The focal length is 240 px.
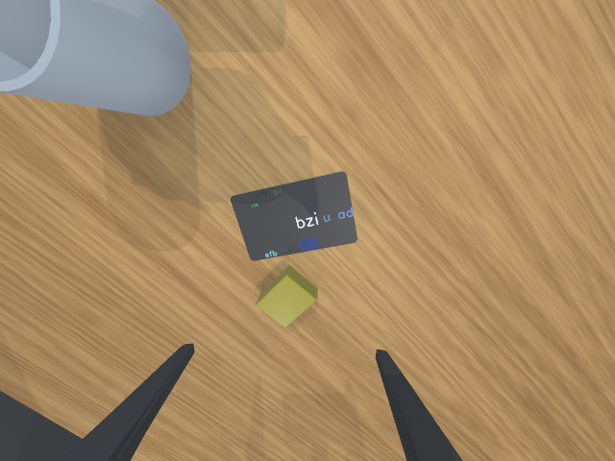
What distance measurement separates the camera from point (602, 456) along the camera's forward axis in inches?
9.63

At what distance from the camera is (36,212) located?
191 millimetres

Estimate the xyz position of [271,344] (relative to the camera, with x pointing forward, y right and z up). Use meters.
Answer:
(0.222, -0.033, -0.105)

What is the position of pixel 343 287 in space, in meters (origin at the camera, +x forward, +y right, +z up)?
(0.197, 0.030, -0.047)

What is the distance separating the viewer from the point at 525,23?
132mm

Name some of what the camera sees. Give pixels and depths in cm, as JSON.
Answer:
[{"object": "card", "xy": [296, 216], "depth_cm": 17.8}, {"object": "block", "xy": [287, 297], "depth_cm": 18.3}]

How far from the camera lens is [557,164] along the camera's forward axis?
0.510 feet

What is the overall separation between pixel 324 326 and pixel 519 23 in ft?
0.776

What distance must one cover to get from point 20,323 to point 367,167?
13.89 inches

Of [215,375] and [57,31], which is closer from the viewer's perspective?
[57,31]

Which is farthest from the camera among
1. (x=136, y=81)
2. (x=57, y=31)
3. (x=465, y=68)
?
(x=465, y=68)

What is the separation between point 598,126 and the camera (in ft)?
0.481

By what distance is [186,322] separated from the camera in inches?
8.64

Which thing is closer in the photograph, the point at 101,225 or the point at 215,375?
the point at 101,225

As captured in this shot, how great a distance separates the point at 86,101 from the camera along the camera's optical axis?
110mm

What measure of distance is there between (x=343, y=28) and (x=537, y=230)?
0.187 meters

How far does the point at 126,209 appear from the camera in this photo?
0.185m

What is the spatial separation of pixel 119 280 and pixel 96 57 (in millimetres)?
180
